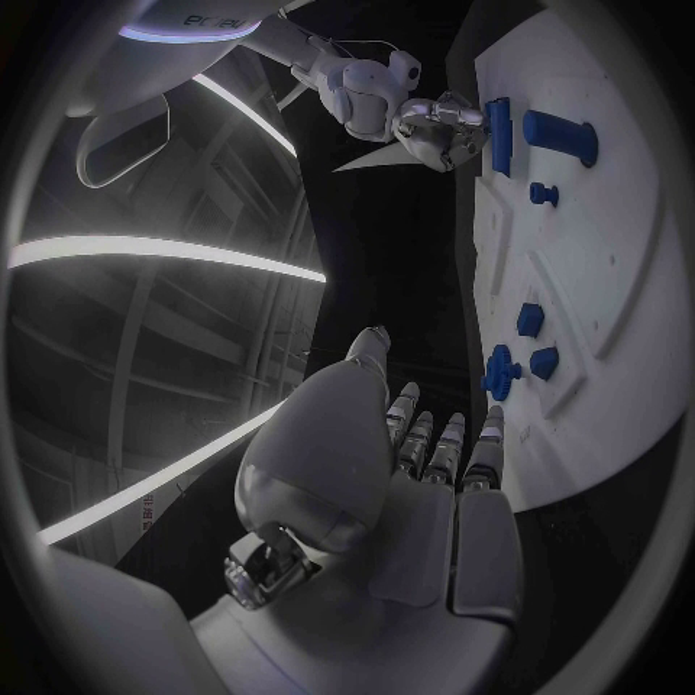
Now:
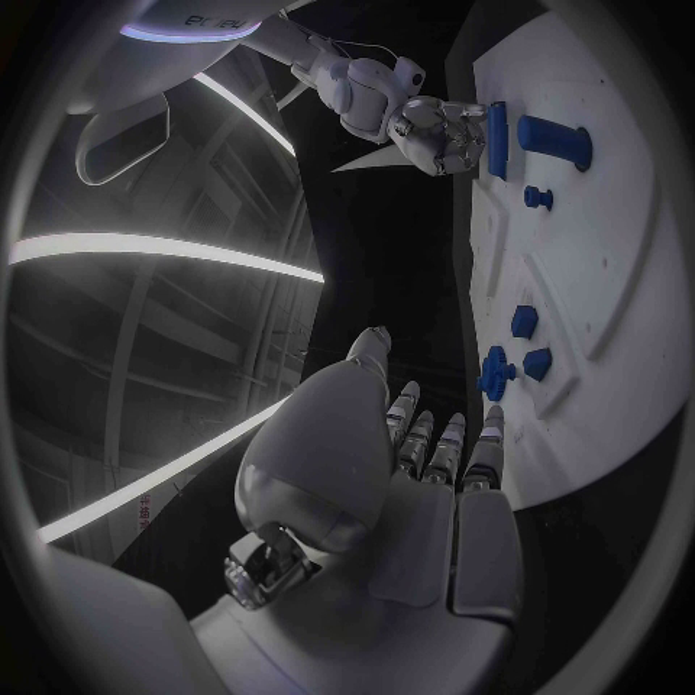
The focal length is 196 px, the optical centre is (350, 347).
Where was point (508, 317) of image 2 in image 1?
[514, 316]
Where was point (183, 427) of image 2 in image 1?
[185, 428]
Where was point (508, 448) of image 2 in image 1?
[511, 448]
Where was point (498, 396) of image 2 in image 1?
[503, 395]
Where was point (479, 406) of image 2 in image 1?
[484, 405]
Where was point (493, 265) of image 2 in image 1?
[497, 263]
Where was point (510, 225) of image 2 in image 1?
[514, 222]
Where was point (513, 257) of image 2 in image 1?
[517, 254]
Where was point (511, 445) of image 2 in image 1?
[515, 445]
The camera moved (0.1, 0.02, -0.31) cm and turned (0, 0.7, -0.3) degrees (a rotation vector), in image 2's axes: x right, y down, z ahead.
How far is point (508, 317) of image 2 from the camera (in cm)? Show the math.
Same point in image 1: (514, 316)
Lens distortion: too large to triangulate
Depth ~ 18.4 cm
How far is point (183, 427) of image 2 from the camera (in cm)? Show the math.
Same point in image 1: (185, 428)
Lens distortion: too large to triangulate
Depth ~ 189.6 cm
